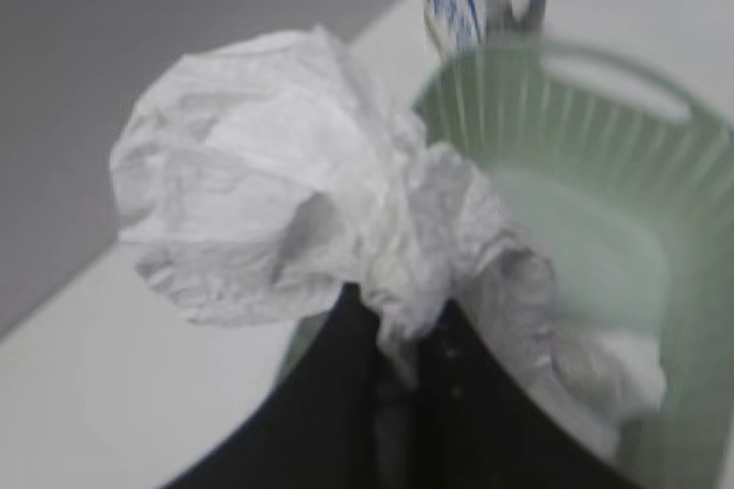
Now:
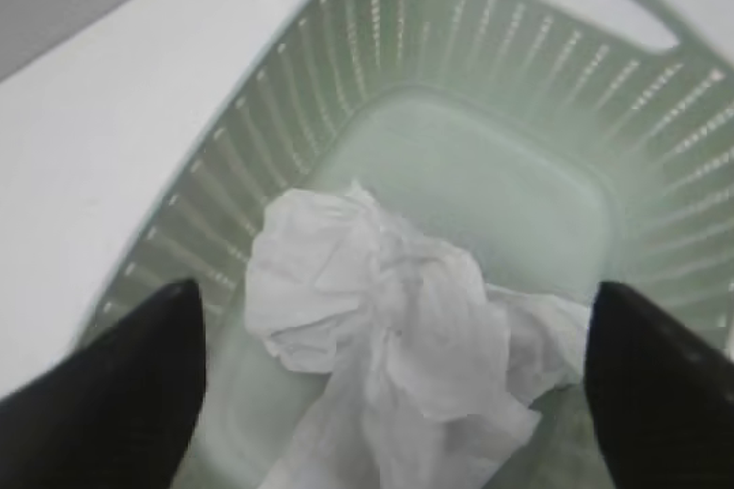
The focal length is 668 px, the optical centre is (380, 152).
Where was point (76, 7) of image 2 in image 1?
hidden
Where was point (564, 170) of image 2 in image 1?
[626, 222]
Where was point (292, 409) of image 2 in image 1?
hidden
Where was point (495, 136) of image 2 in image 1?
[564, 197]
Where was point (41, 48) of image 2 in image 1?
hidden
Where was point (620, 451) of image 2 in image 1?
on the gripper
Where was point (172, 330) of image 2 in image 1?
on the gripper
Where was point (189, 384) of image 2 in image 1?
on the gripper
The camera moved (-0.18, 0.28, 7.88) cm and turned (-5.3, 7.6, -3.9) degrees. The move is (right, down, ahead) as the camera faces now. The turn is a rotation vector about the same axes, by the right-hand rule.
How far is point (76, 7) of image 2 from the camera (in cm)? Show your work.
Same point in image 1: hidden, so can't triangulate
Depth by eye ≈ 34.9 cm
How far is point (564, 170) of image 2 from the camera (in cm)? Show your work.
Same point in image 1: (626, 222)
Lens distortion: small
Corrected for the turn = (626, 222) rotated by (5.3, -7.6, 3.9) degrees = (525, 171)
Parallax in x = 525 - 564 = -39 px
Pixels from centre = 525 - 380 = 145 px
Depth = (focal length · move right - pixels from centre · move ahead) / parallax = (668 · (-0.18) - 145 · 7.88) / (-39) = (-120.24 - 1142.6) / (-39) = -1262.84 / (-39) = 32.4 cm
